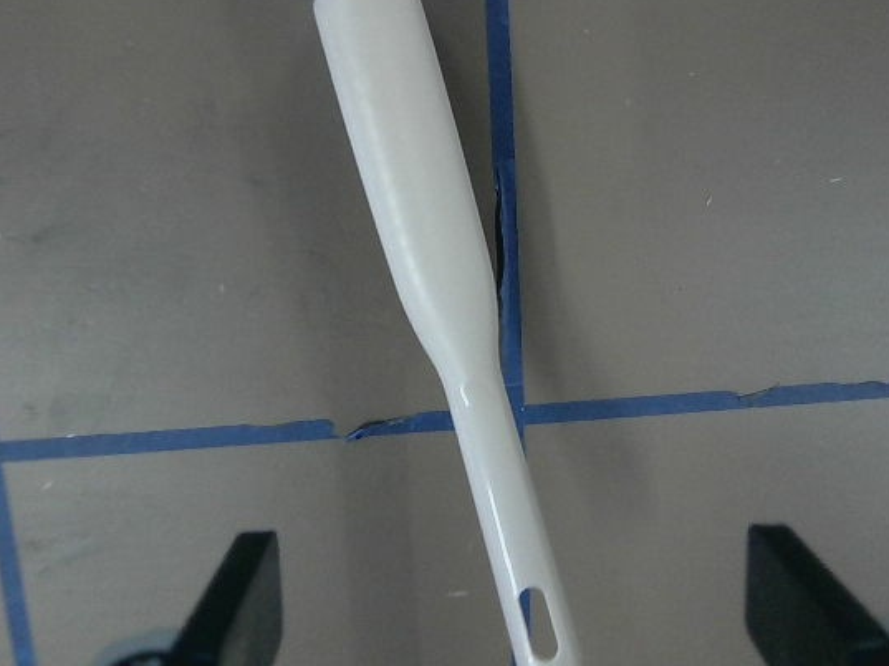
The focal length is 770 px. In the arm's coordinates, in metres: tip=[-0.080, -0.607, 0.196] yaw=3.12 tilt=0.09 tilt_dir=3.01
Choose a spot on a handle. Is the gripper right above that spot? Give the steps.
Handle: pixel (376, 40)
Going straight down, the gripper lands at: (455, 382)
Error right in the picture ≈ -0.025 m
Error up in the picture ≈ 0.126 m
Picture right, in the arm's axes = (cos(yaw), sin(yaw)) = (cos(3.12), sin(3.12)) = (-1.000, 0.022)
Picture up, in the arm's axes = (-sin(yaw), cos(yaw)) = (-0.022, -1.000)
Move = error right × picture right + error up × picture up = -0.025 × (-1.000, 0.022) + 0.126 × (-0.022, -1.000) = (0.022, -0.127) m
New position = tip + move = (-0.080, -0.607) + (0.022, -0.127) = (-0.058, -0.734) m
Distance to move = √(0.022² + (-0.127)²) = 0.129 m
Lined up (within 0.02 m)? 0.129 ≥ 0.02, so no
